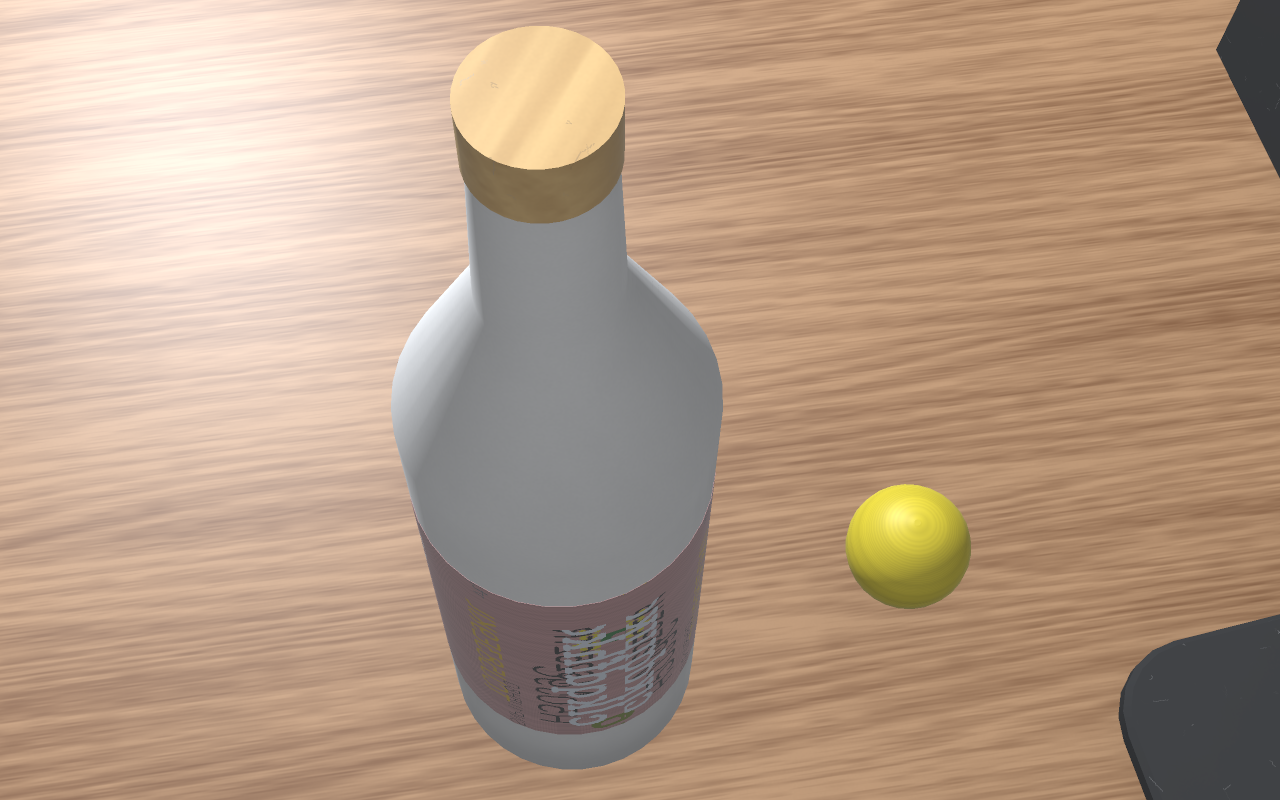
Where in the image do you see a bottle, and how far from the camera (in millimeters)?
[558,422], 366 millimeters

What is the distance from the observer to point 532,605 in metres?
0.423

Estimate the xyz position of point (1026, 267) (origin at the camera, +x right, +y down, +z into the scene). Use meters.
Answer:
(0.139, -0.048, 0.640)

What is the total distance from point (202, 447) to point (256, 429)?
0.019m

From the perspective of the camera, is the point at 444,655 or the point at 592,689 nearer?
the point at 592,689

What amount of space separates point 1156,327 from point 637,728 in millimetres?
241

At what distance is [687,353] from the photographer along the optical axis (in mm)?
389

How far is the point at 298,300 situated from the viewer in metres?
0.630

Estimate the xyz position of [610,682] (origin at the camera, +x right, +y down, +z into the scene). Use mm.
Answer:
(-8, 77, 482)

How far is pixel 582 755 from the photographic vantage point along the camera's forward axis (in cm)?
54.2

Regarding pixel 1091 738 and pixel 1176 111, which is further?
pixel 1176 111

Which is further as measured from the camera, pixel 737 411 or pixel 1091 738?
pixel 737 411

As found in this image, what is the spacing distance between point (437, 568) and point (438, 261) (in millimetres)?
216

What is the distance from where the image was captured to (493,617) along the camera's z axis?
440 millimetres

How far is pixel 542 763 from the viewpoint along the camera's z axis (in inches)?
21.83

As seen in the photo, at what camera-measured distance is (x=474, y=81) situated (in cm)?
30.5

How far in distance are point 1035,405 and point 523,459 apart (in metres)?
0.291

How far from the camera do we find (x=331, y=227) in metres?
0.644
